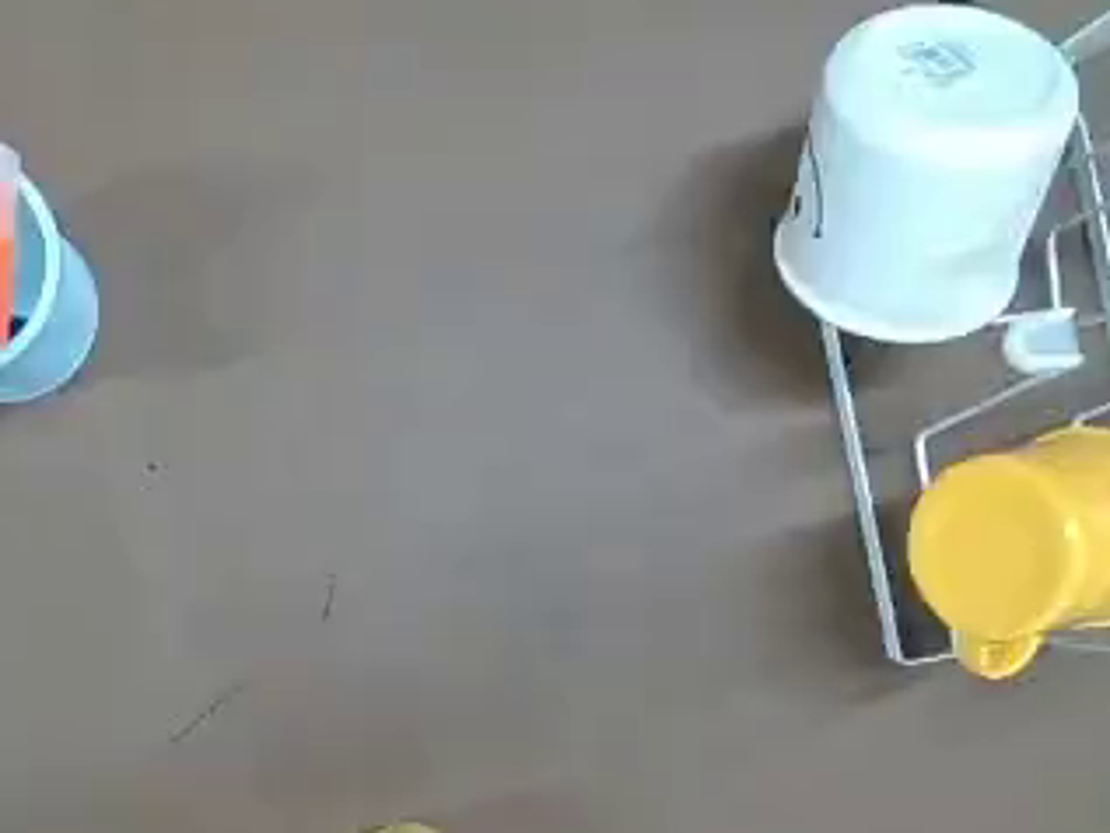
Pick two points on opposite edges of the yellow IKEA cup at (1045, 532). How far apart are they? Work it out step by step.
Real size ≈ 7.0 cm
Edges: (1006, 451), (1090, 625)
Size in the image = √((1090 - 1006)² + (625 - 451)²) = 193 px
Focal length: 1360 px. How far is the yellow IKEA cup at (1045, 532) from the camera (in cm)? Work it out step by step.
Distance from the camera = focal length × real size / size in the image = 1360 × 7.0 / 193 = 49.3 cm
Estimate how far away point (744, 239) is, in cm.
61.0
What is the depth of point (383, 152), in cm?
60.6
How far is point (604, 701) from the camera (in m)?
0.617
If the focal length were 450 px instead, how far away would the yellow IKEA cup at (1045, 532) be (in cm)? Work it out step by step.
Distance from the camera = focal length × real size / size in the image = 450 × 7.0 / 193 = 16.3 cm
